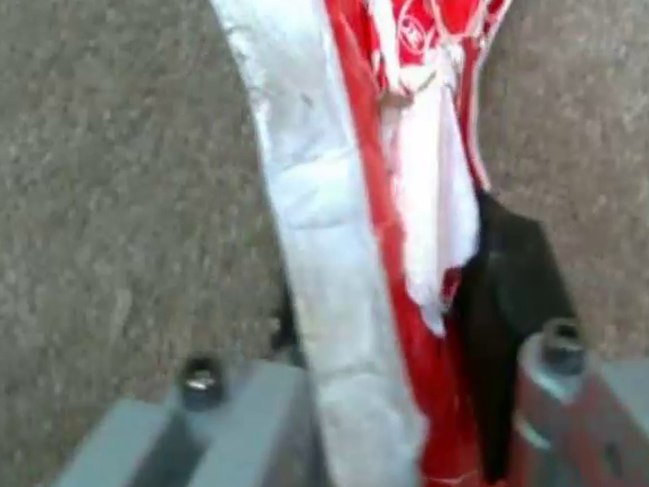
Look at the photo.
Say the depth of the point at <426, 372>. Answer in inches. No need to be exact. 4 in
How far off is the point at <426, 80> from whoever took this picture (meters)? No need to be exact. 0.10 m
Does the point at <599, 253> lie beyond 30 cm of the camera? No
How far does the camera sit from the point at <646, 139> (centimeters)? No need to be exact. 16 cm
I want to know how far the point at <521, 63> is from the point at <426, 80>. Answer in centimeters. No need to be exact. 7 cm
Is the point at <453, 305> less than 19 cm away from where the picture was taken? Yes
